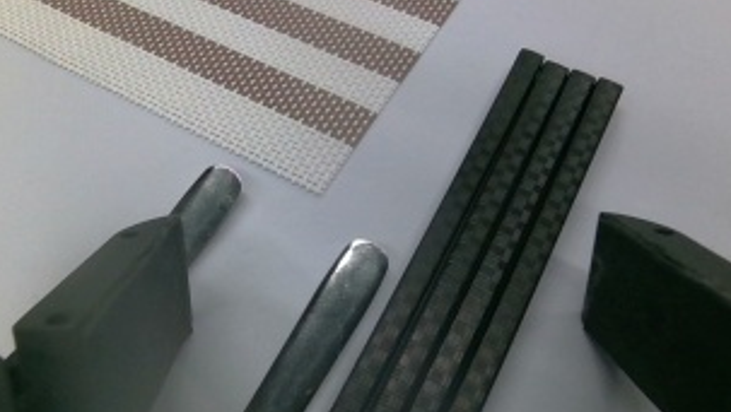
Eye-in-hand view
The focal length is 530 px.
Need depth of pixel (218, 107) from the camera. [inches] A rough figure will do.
5 inches

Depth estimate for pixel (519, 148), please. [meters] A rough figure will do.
0.12 meters

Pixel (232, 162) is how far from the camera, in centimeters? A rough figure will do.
12 centimeters

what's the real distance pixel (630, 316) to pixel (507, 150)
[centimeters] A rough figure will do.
5 centimeters

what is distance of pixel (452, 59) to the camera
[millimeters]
136 millimeters

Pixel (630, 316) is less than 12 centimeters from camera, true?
yes

